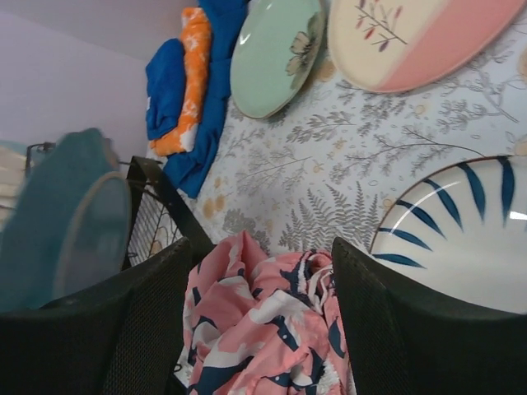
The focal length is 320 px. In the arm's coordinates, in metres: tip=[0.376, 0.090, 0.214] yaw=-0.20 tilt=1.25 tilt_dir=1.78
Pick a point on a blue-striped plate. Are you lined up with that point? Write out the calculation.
Blue-striped plate: at (453, 234)
Spot straight below the gripper: (441, 250)
Gap right in the picture ≈ 0.011 m
Gap up in the picture ≈ 0.013 m
Picture right, in the arm's axes = (cos(yaw), sin(yaw)) = (cos(-0.20), sin(-0.20)) = (0.980, -0.199)
Picture up, in the arm's axes = (-sin(yaw), cos(yaw)) = (0.199, 0.980)
Move = gap right · picture right + gap up · picture up = 0.011 · (0.980, -0.199) + 0.013 · (0.199, 0.980) = (0.013, 0.011) m
Goal = tip + move = (0.376, 0.090) + (0.013, 0.011) = (0.389, 0.101) m
Length of the move = √(0.013² + 0.011²) = 0.017 m
Lined up (within 0.02 m)? 0.017 < 0.02, so yes
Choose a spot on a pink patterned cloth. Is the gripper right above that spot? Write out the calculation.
Pink patterned cloth: at (262, 324)
Spot straight below the gripper: (441, 250)
Gap right in the picture ≈ -0.156 m
Gap up in the picture ≈ -0.073 m
Picture right, in the arm's axes = (cos(yaw), sin(yaw)) = (cos(-0.20), sin(-0.20)) = (0.980, -0.199)
Picture up, in the arm's axes = (-sin(yaw), cos(yaw)) = (0.199, 0.980)
Move = gap right · picture right + gap up · picture up = -0.156 · (0.980, -0.199) + (-0.073) · (0.199, 0.980) = (-0.167, -0.040) m
Goal = tip + move = (0.376, 0.090) + (-0.167, -0.040) = (0.209, 0.050) m
Length of the move = √((-0.167)² + (-0.040)²) = 0.172 m
Lined up (within 0.02 m)? 0.172 ≥ 0.02, so no
